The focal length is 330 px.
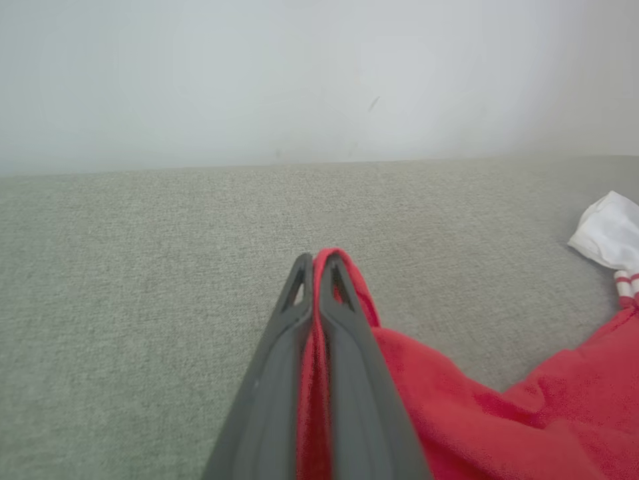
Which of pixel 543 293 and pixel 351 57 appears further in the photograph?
pixel 351 57

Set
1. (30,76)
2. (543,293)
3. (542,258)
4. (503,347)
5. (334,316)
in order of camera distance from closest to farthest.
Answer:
(334,316) < (503,347) < (543,293) < (542,258) < (30,76)

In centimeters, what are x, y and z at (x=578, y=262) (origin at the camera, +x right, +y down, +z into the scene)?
(18.7, 1.6, 22.9)

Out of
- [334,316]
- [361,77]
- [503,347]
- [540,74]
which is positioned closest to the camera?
[334,316]

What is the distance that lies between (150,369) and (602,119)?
714 millimetres

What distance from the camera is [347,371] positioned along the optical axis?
66mm

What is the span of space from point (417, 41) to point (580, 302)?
0.320m

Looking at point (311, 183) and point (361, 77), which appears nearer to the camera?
point (311, 183)

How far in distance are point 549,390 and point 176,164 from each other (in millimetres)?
399

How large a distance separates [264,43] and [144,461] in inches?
14.04

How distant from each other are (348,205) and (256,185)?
69mm

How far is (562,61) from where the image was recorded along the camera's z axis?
0.438 meters

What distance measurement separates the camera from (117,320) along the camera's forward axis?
0.135 meters

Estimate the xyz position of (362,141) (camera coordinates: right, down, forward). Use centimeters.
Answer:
(5.7, -13.2, 43.6)

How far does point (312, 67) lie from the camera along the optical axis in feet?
1.172

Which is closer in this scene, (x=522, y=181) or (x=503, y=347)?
(x=503, y=347)

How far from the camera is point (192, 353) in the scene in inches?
5.12

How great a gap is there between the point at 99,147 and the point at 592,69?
657 millimetres

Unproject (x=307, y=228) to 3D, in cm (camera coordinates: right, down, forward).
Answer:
(-0.8, -0.7, 20.6)

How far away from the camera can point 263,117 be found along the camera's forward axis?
0.377 metres

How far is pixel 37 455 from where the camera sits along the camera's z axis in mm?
95

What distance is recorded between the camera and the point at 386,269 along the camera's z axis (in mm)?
188

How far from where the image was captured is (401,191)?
268 mm
